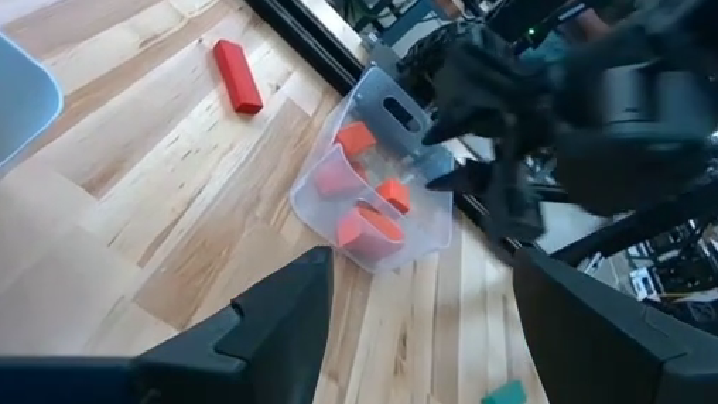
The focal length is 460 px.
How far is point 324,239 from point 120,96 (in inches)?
7.87

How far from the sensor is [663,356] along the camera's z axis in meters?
0.059

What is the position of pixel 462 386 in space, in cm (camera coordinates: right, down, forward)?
(10.6, 18.7, 46.1)

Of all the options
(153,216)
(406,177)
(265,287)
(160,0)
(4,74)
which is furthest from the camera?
(406,177)

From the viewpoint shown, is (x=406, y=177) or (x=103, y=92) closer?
(x=103, y=92)

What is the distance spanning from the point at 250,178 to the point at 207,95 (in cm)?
8.7

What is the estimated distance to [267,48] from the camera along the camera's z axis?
0.521 meters

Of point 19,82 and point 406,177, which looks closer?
point 19,82

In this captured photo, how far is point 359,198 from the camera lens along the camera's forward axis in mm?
383

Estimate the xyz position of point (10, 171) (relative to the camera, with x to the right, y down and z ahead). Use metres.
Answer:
(-0.198, -0.017, 0.272)

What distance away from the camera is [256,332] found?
6.6 centimetres

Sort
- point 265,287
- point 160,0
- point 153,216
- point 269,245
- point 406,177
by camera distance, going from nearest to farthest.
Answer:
point 265,287 < point 153,216 < point 269,245 < point 160,0 < point 406,177

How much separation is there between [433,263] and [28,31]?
42.5 cm

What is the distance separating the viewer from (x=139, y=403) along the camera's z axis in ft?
0.119

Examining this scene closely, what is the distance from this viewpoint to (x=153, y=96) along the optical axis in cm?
37.1

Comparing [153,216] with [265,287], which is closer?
[265,287]

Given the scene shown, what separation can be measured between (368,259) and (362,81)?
0.194 meters

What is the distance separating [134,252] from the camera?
299 mm

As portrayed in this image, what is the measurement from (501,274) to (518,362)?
13.1cm

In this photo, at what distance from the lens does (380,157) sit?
1.858 ft

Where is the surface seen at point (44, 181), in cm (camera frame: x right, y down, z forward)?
(-18.6, -1.2, 28.2)

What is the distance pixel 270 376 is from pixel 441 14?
60.51 inches

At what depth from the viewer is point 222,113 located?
417 millimetres
